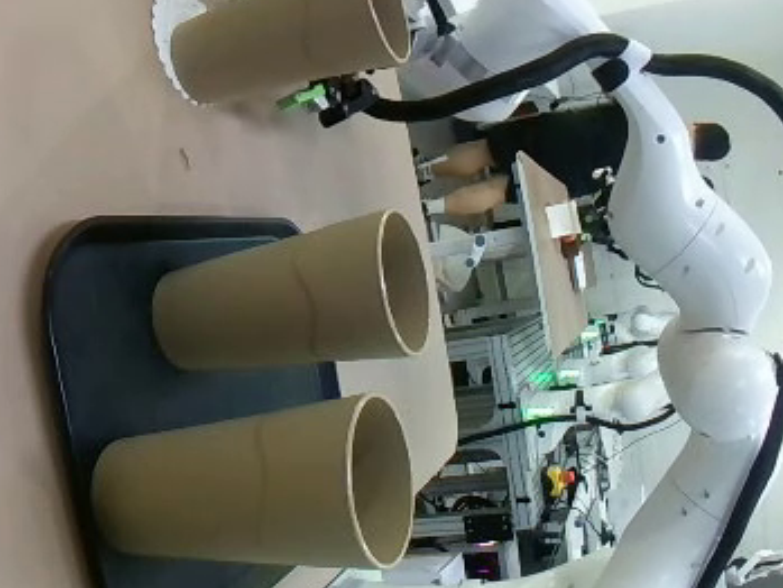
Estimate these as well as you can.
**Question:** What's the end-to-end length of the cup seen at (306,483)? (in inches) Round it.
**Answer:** 7 inches

